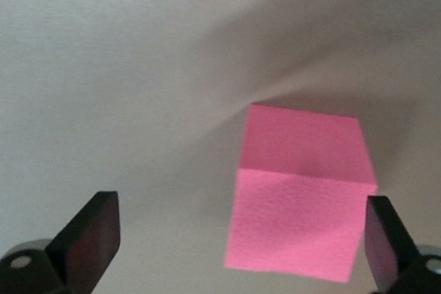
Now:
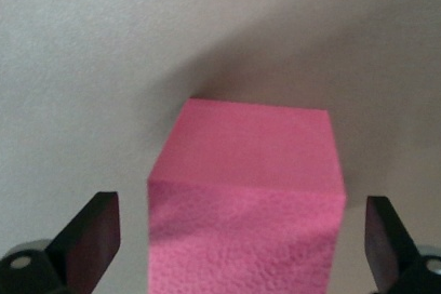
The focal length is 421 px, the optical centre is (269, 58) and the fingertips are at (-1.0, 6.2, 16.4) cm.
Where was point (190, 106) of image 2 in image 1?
[251, 111]
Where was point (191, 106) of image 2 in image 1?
[252, 111]
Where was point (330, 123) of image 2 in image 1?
[360, 127]
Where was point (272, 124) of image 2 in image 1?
[316, 128]
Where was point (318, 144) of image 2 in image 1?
[352, 145]
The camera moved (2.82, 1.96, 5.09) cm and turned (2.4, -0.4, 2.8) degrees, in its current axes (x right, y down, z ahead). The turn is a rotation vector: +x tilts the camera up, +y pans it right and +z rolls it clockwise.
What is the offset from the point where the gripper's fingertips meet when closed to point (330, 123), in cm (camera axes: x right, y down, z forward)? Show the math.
Match in image 1: (360, 127)
Lens distortion: small
Corrected for the turn = (360, 127) rotated by (-2.4, 0.4, -2.8) degrees = (368, 141)
Disparity in x = 368 - 330 = 38 px
Pixels from centre = 368 - 269 = 99 px
Depth = (focal length × move right - pixels from centre × move ahead) / disparity = (421 × 2.82 - 99 × 5.09) / 38 = (1187.22 - 503.91) / 38 = 683.31 / 38 = 18.0 cm
Right of the camera = (x - centre x) × depth / focal length = (330 - 269) × 18.0 / 421 = 2.6 cm
Down from the camera = (y - centre y) × depth / focal length = (123 - 58) × 18.0 / 421 = 2.8 cm
Offset = (right, down, depth) - fingertips = (2.6, 2.8, 18.0) - (-1.0, 6.2, 16.4) = (3.6, -3.4, 1.6) cm
Between the fingers? no
